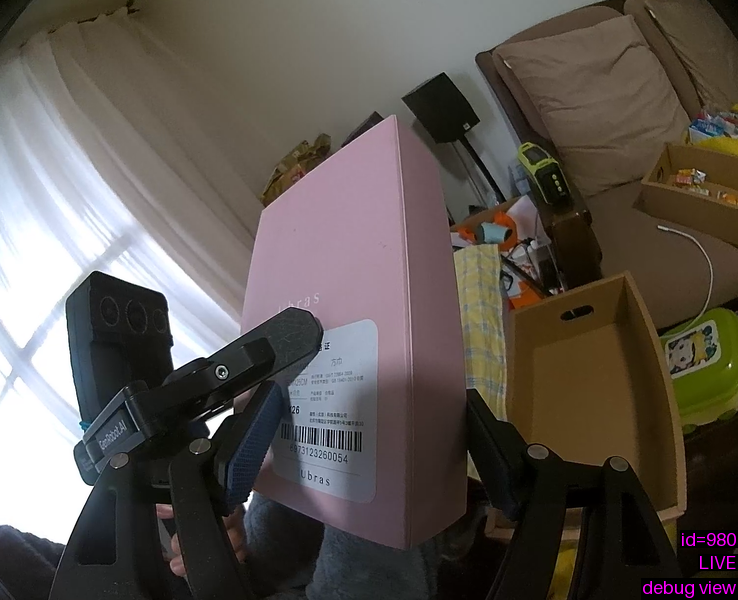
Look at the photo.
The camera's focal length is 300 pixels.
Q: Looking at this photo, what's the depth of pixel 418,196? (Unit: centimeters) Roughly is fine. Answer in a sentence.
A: Pixel 418,196 appears at a camera distance of 12 centimeters.
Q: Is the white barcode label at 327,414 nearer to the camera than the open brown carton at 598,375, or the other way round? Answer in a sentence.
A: The nearer to the camera, of the open brown carton at 598,375 and the white barcode label at 327,414, is the white barcode label.
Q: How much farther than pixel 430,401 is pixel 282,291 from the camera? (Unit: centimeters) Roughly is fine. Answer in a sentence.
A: The depth gap between pixel 430,401 and the farther pixel 282,291 is 5 centimeters.
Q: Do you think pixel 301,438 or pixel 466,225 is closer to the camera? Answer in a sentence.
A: The nearer to the camera, of pixel 301,438 and pixel 466,225, is pixel 301,438.
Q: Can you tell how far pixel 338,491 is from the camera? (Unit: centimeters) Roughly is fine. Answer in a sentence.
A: Pixel 338,491 is at a depth of 9 centimeters.
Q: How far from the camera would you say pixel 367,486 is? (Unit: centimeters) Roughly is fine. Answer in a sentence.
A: The photo places pixel 367,486 at a depth of 8 centimeters.
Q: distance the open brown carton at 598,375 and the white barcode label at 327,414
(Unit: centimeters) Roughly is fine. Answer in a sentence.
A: A string stretched from the open brown carton at 598,375 to the white barcode label at 327,414 would measure 52 centimeters.
